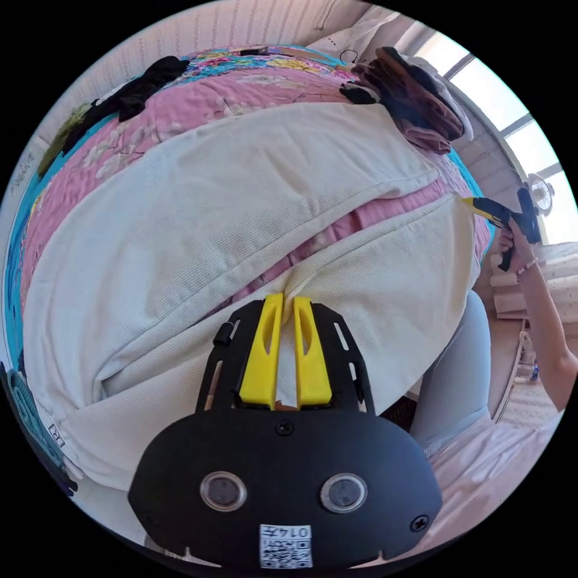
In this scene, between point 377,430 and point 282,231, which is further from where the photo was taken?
point 282,231

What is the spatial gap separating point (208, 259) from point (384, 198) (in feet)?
0.777

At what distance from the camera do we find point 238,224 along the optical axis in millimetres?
144

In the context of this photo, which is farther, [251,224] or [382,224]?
[382,224]

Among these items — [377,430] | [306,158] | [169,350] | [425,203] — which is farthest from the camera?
[425,203]

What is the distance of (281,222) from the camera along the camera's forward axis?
0.488 feet

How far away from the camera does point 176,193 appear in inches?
5.66

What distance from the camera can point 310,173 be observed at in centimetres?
16.5

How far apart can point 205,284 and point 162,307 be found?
4.4cm

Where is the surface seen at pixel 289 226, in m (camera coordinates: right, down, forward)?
(-0.003, -0.064, 0.150)

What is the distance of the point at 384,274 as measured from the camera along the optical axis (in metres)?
0.173

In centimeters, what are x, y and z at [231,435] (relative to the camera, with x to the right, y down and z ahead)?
(-2.0, 4.6, 4.2)

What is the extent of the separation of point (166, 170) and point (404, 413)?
0.667 meters

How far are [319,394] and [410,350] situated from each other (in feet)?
0.603

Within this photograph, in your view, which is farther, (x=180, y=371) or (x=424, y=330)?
(x=424, y=330)

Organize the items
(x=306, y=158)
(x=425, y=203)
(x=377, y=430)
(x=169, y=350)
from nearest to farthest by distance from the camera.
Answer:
1. (x=377, y=430)
2. (x=169, y=350)
3. (x=306, y=158)
4. (x=425, y=203)

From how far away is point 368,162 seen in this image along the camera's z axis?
0.188 metres

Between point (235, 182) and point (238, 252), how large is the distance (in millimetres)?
88

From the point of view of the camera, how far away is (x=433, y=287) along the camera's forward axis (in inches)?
7.60

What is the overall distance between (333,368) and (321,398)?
16 mm

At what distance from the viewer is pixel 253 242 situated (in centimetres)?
14.4

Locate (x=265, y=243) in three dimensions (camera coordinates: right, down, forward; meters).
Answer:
(-0.024, -0.046, 0.146)

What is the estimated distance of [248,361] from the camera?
2.89 inches
